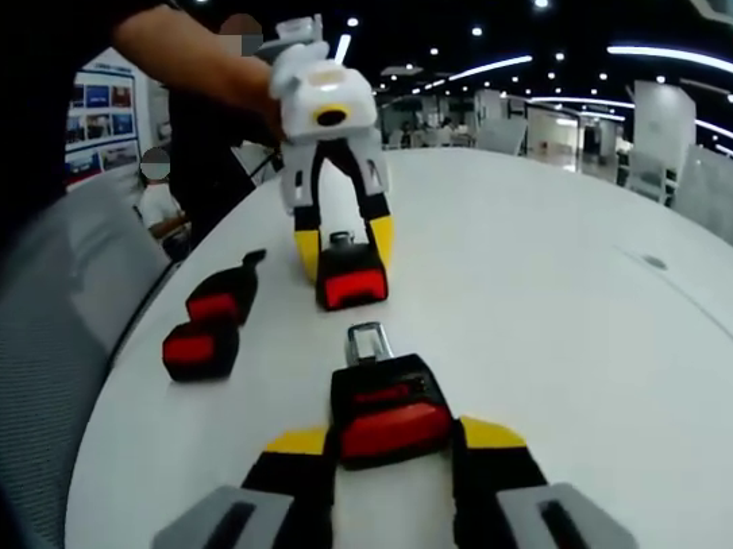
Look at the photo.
Operator: Straight-line distance, point (436, 99) to point (605, 139) in mm? Leave out the unit.
Robot: 3642
Operator: How far into the scene is point (605, 139), counting from the camera in mm? Leave out the unit.
Robot: 3557
Operator: What distance separates point (288, 146) from the camera in mm? Leave out the unit.
Robot: 227
Operator: How far would I have to move to get from point (216, 240) to point (332, 367) in a straight line in mm? Leave out the unit.
Robot: 367
Operator: Let me know the depth of point (216, 240). (Unit: mm) Leave out the unit.
Robot: 427
Operator: Camera-to-point (305, 227) range in mm? Leave out the unit.
Robot: 235
Operator: camera to point (332, 367) distance pls
(Unit: mm) Leave out the unit.
Robot: 163
Operator: Determine whether point (405, 364) is positioned farther from the camera than point (436, 99). Return a boolean.
Robot: False
